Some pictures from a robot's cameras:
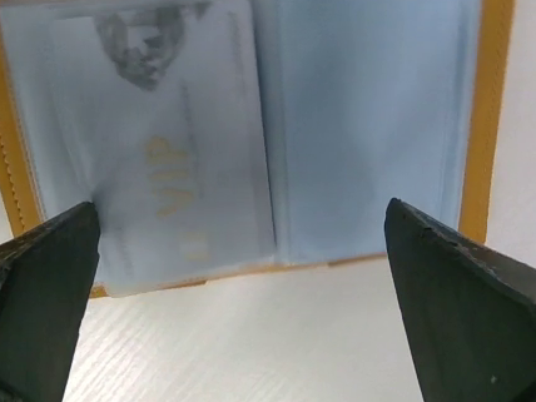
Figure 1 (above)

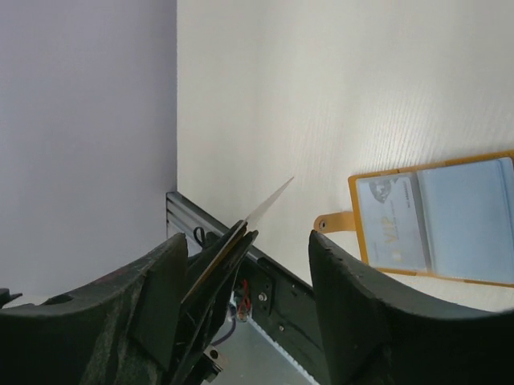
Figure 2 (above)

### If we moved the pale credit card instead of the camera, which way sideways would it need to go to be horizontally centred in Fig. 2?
left

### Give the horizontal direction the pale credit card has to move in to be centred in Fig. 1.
right

